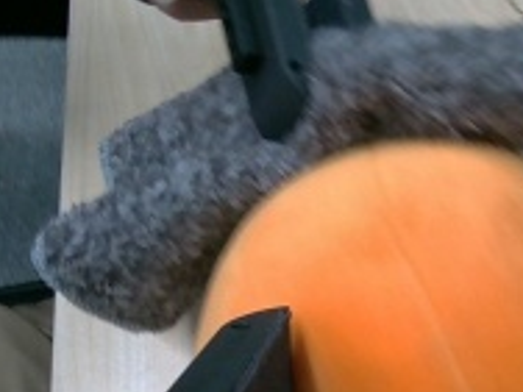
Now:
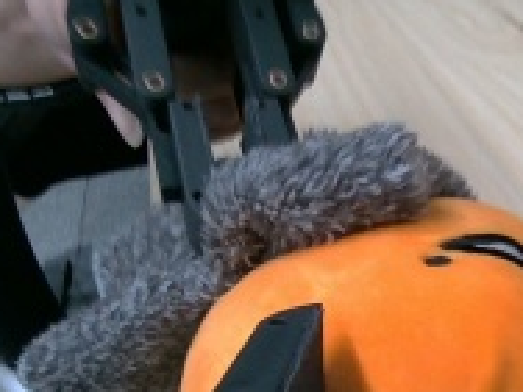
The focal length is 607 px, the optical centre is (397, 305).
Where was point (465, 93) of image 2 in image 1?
hidden
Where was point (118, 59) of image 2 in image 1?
moved
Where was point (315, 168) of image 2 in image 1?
moved
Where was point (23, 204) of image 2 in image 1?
out of view
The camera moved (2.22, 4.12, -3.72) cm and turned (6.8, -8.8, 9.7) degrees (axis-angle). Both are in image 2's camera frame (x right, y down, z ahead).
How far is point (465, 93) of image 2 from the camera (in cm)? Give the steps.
Match in image 1: hidden, so can't triangulate
Estimated depth ~ 36.9 cm
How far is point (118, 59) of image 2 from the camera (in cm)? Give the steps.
Match in image 1: it moved, so can't triangulate
Estimated depth ~ 17.7 cm
